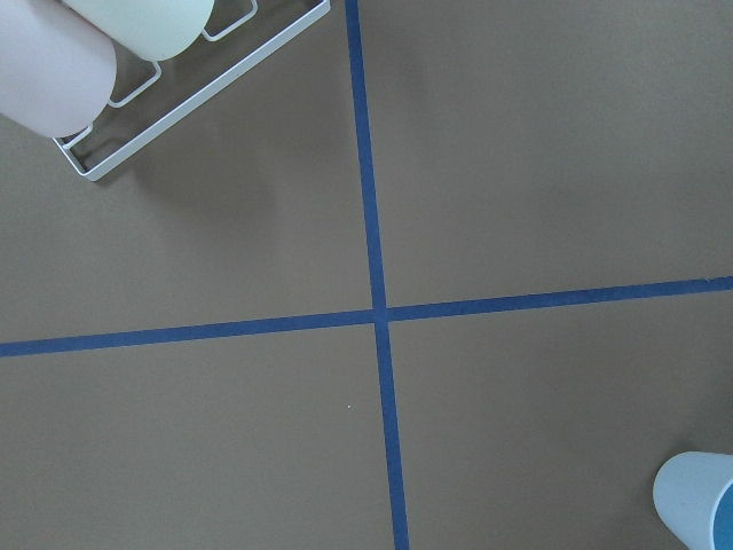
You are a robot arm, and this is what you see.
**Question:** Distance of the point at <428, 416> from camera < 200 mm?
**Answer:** Nope

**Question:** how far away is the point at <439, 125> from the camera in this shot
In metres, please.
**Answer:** About 0.397 m

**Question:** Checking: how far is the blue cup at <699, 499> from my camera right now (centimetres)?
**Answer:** About 31.3 cm

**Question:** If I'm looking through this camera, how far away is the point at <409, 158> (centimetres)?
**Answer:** About 39.5 cm

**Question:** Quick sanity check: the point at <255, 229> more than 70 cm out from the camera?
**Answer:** Nope

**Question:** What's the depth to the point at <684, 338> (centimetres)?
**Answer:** About 37.6 cm

